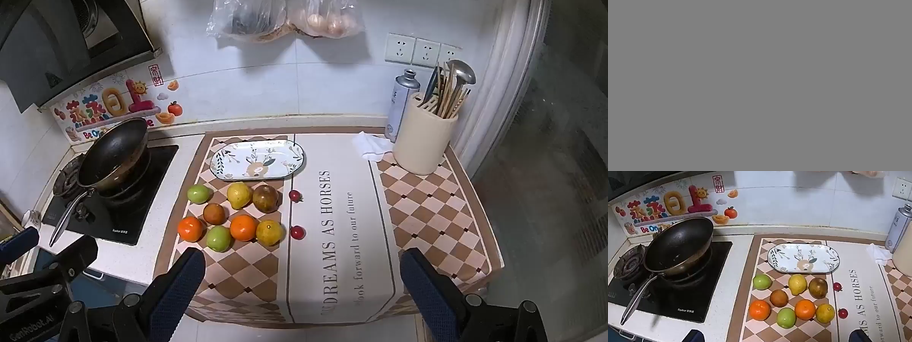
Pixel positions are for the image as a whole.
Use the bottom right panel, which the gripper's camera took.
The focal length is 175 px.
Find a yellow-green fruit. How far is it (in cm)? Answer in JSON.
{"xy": [825, 312], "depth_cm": 47.4}
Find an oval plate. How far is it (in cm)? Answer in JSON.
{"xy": [803, 258], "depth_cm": 67.1}
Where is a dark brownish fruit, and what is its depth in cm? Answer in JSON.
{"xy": [818, 288], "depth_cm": 52.7}
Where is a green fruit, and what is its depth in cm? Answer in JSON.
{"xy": [762, 282], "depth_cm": 56.0}
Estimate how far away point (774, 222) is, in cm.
75.3
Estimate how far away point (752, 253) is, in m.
0.71
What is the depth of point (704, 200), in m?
0.67
